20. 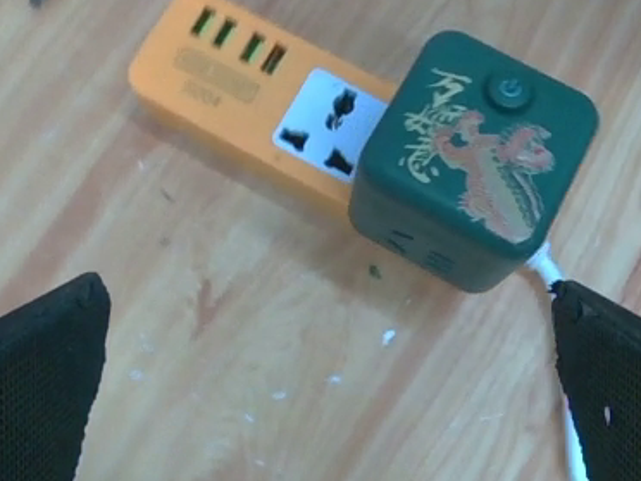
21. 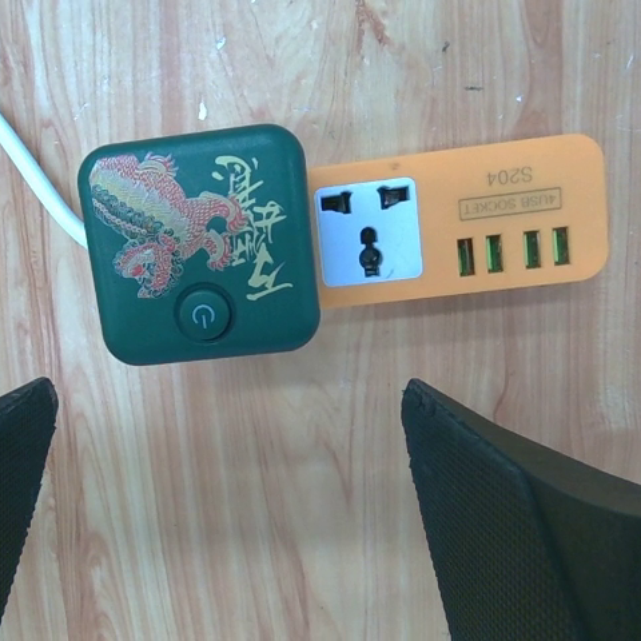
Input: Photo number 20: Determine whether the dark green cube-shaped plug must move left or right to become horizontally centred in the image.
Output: left
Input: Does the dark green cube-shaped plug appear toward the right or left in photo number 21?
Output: left
